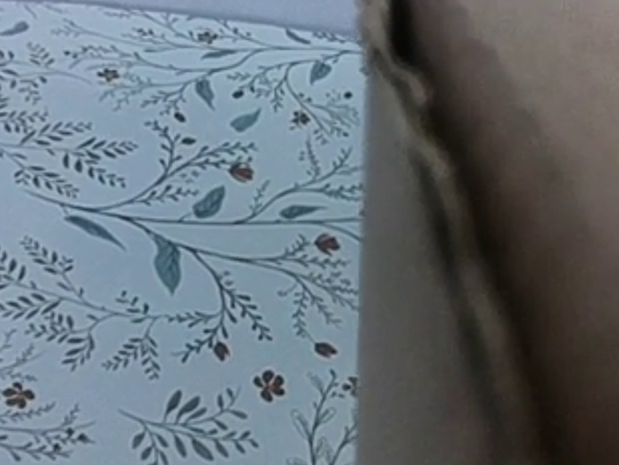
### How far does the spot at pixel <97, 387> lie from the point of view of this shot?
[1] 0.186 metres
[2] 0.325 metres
2

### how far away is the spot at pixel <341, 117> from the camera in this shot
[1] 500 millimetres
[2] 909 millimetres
1

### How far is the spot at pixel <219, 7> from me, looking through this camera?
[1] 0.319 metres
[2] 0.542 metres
2

